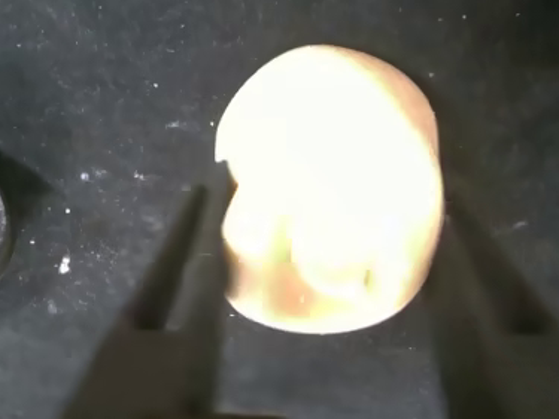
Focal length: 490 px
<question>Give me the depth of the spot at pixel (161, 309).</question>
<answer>around 0.086 m</answer>
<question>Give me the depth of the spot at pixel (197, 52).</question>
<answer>around 0.105 m</answer>
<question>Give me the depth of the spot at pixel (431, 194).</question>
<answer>around 0.088 m</answer>
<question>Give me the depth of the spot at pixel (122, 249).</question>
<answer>around 0.146 m</answer>
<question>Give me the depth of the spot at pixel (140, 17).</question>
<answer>around 0.100 m</answer>
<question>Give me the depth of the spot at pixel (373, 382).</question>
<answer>around 0.185 m</answer>
